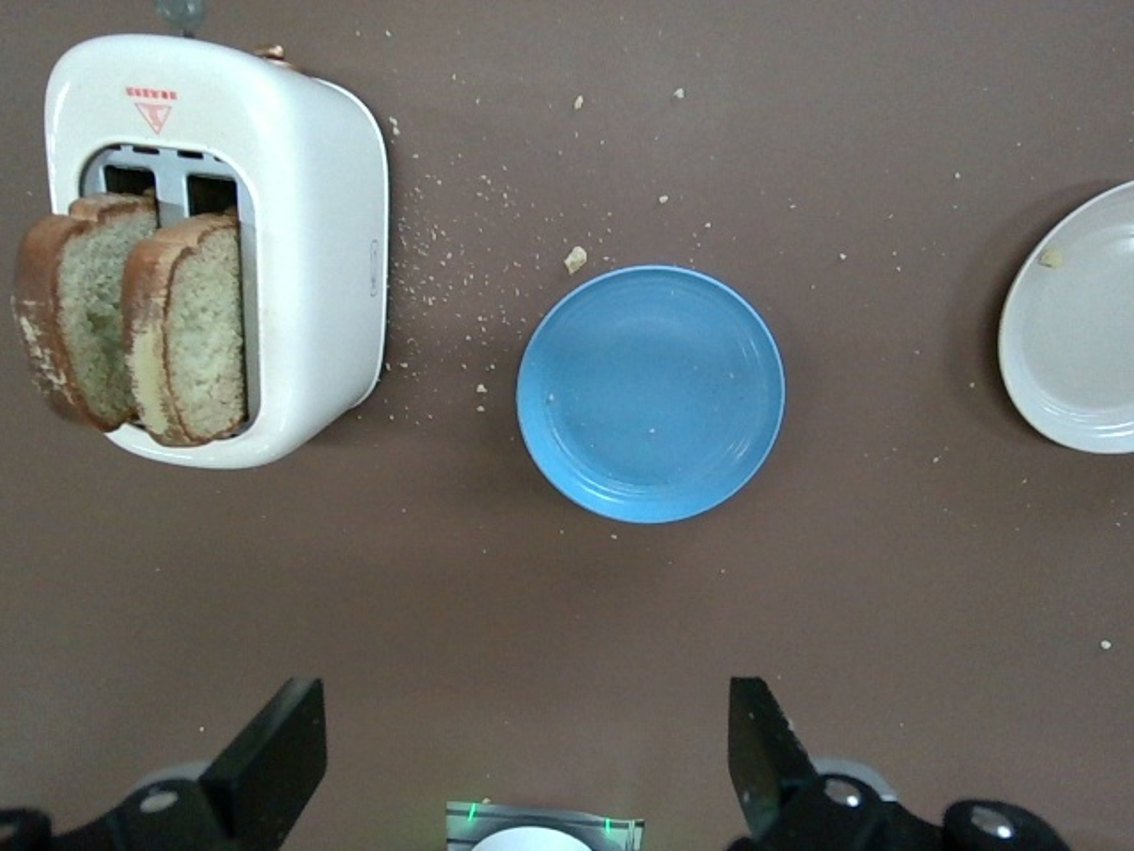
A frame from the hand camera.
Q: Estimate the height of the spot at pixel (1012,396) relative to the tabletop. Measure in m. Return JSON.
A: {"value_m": 0.020}
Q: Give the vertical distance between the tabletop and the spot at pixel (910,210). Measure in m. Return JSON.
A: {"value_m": 0.000}
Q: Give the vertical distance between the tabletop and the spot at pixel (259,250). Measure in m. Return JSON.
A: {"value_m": 0.161}
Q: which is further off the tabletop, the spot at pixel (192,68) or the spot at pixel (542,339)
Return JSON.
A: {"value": "spot at pixel (192,68)"}
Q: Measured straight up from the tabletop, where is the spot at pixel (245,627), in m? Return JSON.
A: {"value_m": 0.000}
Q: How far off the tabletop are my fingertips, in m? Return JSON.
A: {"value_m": 0.377}
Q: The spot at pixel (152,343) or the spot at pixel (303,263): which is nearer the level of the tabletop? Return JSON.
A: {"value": "spot at pixel (303,263)"}
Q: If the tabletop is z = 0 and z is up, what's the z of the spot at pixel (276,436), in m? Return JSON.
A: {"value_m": 0.158}
